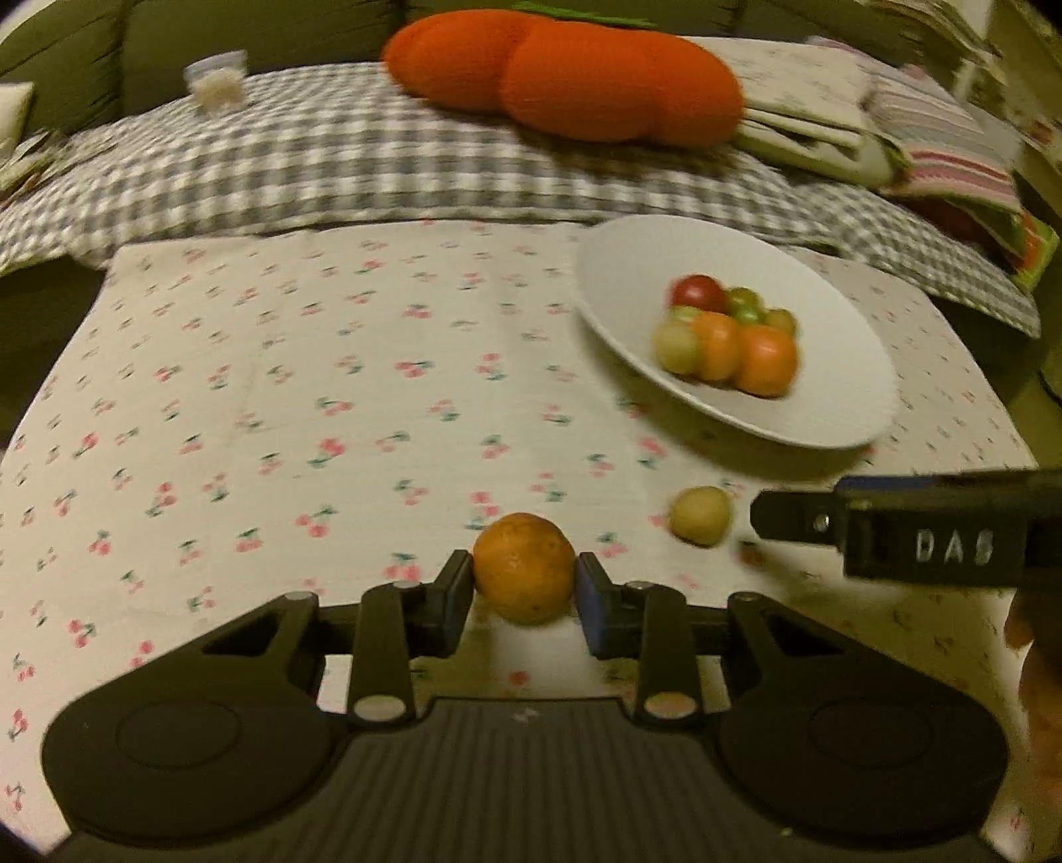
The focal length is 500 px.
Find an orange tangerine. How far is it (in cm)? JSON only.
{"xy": [524, 576], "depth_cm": 14.7}
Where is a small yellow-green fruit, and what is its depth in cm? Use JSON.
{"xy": [699, 514], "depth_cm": 19.2}
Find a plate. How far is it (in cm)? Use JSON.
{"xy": [624, 265], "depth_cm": 29.1}
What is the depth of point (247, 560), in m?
0.177
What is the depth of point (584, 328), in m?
0.287
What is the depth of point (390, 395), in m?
0.240
